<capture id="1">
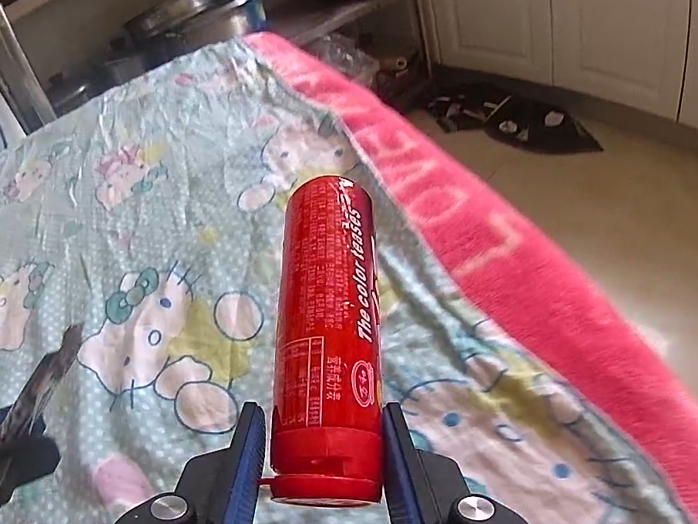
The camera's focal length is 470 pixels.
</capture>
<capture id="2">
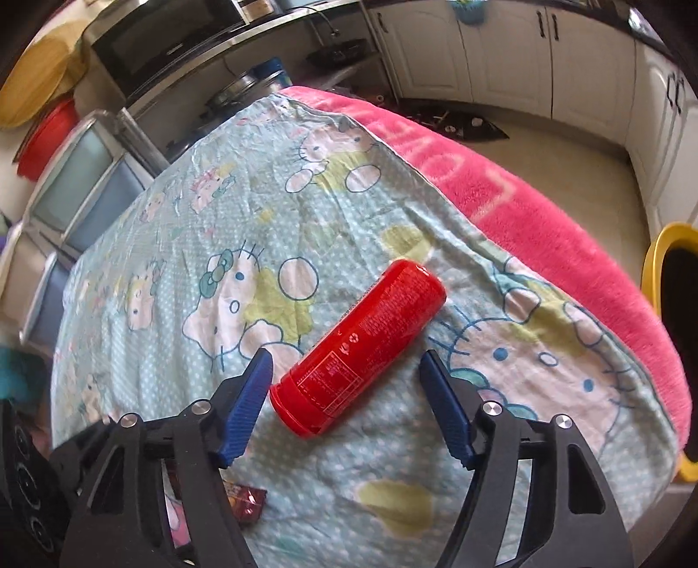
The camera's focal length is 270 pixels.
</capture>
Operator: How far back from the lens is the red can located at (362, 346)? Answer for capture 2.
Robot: Roughly 107 millimeters from the viewpoint.
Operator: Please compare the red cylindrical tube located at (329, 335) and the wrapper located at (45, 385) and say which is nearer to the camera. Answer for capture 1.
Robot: Should be the red cylindrical tube.
